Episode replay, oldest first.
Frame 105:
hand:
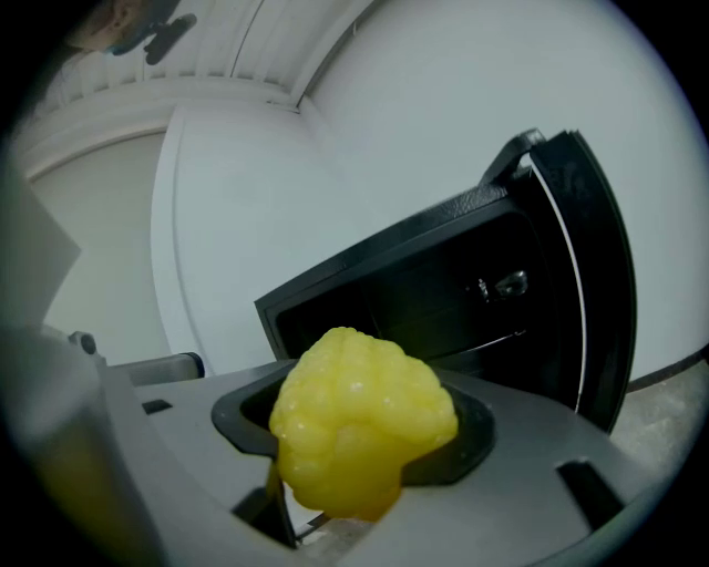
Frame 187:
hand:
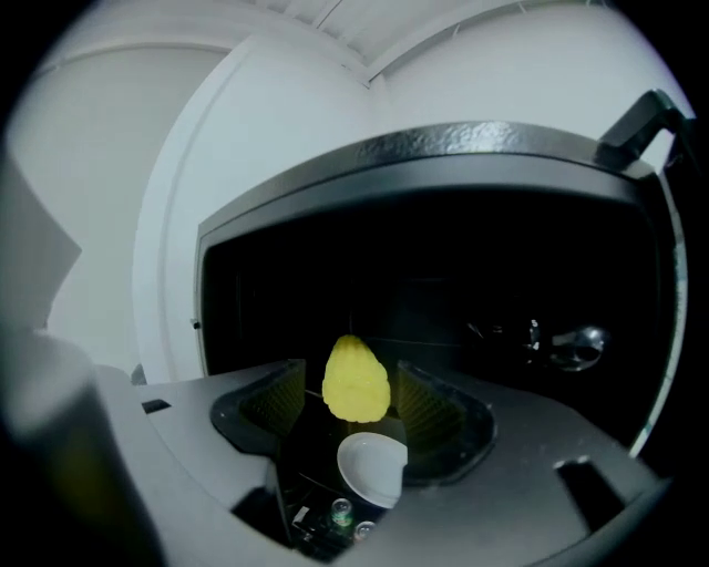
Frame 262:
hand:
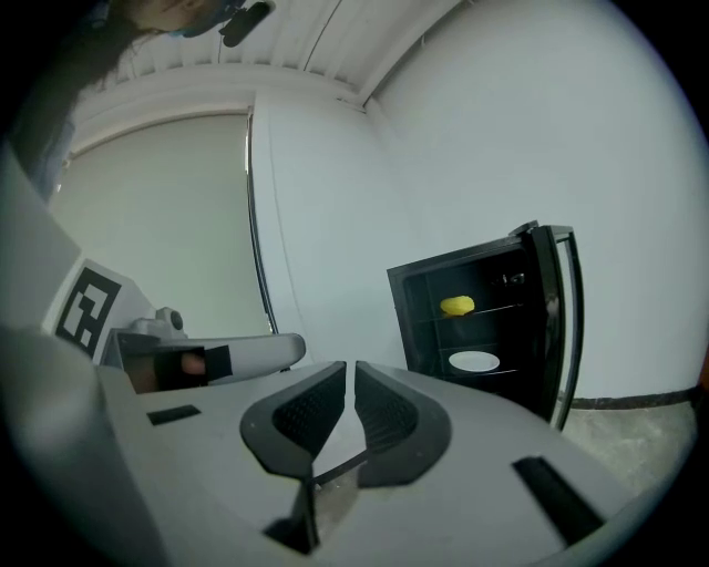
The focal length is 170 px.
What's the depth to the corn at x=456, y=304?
40.7 centimeters

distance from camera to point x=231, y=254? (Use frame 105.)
55.9 centimeters

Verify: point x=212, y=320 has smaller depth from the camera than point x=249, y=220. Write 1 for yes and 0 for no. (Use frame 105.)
1

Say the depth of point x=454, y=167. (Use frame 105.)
56.8 centimeters

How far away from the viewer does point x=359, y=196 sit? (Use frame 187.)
6.9 centimeters

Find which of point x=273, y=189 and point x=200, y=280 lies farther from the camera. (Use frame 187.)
point x=200, y=280

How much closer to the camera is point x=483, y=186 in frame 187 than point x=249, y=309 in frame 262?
74.8 centimeters

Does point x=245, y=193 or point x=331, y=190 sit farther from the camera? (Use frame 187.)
point x=245, y=193

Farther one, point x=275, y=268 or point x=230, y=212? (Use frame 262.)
point x=230, y=212

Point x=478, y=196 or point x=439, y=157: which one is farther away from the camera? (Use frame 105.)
point x=439, y=157

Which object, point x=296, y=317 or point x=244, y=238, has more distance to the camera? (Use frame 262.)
point x=244, y=238

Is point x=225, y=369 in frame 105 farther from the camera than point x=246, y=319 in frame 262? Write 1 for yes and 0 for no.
0

